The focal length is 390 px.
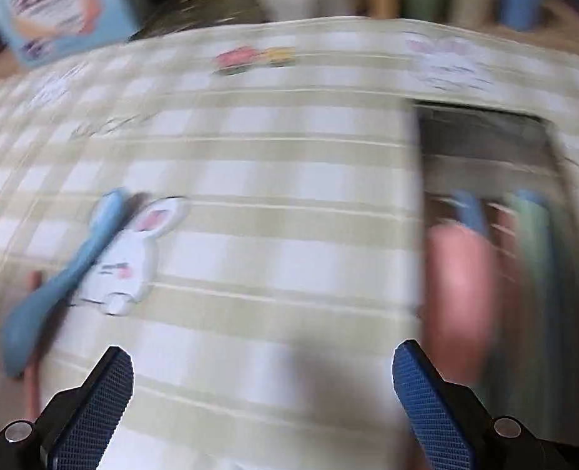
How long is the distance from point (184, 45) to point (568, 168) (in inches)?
15.56

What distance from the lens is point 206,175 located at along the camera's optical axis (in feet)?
0.859

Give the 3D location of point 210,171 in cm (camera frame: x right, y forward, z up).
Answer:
(-5.5, 26.4, 4.5)

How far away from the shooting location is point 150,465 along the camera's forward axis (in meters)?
0.157

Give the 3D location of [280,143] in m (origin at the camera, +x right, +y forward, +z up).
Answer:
(-0.006, 0.269, 0.065)

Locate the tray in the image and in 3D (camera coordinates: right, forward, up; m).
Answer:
(483,138), at (0.140, 0.246, 0.070)

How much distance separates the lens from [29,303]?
200 mm

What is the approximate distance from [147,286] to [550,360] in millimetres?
231

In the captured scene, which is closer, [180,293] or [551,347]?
[551,347]

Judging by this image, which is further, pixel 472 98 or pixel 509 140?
pixel 472 98

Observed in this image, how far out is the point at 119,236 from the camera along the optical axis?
0.243 m

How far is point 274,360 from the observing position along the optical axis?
0.183 meters

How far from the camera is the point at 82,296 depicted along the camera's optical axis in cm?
21.9

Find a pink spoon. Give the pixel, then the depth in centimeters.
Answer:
(456, 289), 16.3 centimeters

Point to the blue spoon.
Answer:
(65, 289)

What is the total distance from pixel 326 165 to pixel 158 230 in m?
0.118

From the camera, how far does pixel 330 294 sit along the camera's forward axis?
199 mm

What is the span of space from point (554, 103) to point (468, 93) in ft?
0.285

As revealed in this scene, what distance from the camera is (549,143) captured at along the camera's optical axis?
24.1 centimetres

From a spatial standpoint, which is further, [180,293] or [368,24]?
[368,24]
